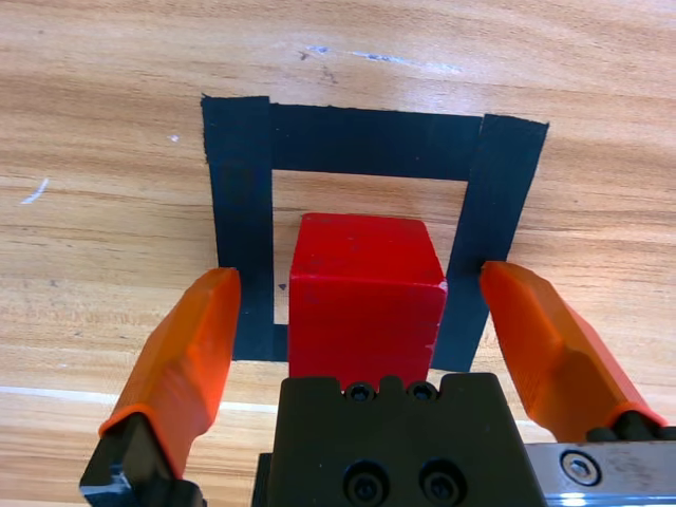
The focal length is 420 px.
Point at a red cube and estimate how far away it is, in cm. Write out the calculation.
Position in the image: (367, 287)
Edge pixels: (290, 299), (444, 305)
Size in the image = sqrt((444 - 290)**2 + (305 - 299)**2) = 154 px
Physical size ~ 3.9 cm
Depth = focal length * physical size / size in the image = 420 * 3.9 / 154 = 10.6 cm
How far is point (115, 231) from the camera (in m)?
0.144
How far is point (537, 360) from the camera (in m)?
0.104
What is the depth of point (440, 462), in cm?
6.4
